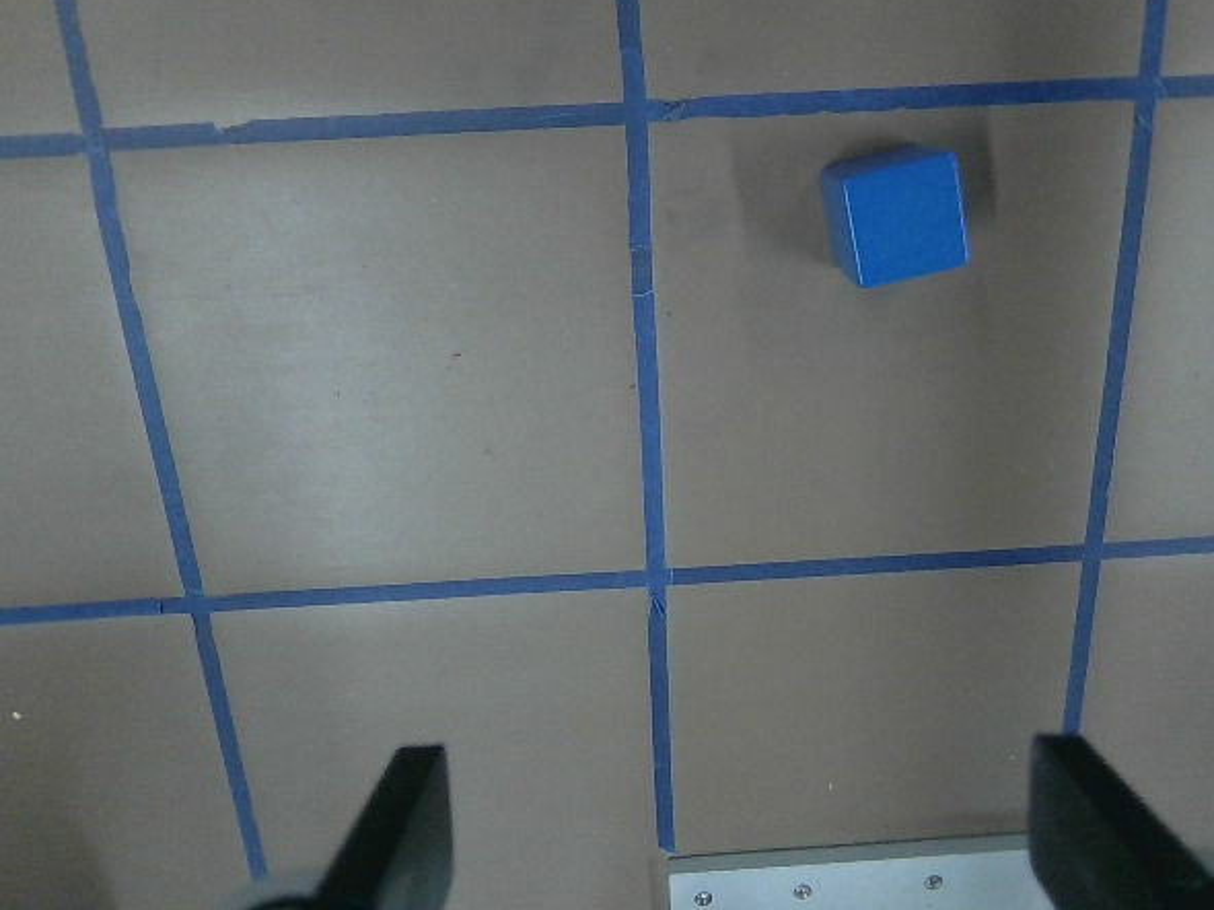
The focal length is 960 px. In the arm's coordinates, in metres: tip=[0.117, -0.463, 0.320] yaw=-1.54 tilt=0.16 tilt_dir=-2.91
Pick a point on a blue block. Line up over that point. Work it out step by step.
Blue block: at (894, 200)
Spot straight below the gripper: (665, 359)
Offset right in the image ≈ 0.096 m
Offset up in the image ≈ 0.076 m
Image right, in the arm's axes = (cos(yaw), sin(yaw)) = (cos(-1.54), sin(-1.54)) = (0.031, -1.000)
Image up, in the arm's axes = (-sin(yaw), cos(yaw)) = (1.000, 0.031)
Move = offset right × image right + offset up × image up = 0.096 × (0.031, -1.000) + 0.076 × (1.000, 0.031) = (0.079, -0.094) m
Goal = tip + move = (0.117, -0.463) + (0.079, -0.094) = (0.196, -0.557) m
Length of the move = √(0.079² + (-0.094)²) = 0.123 m
Lined up before the move (within 0.02 m)? 0.123 ≥ 0.02, so no
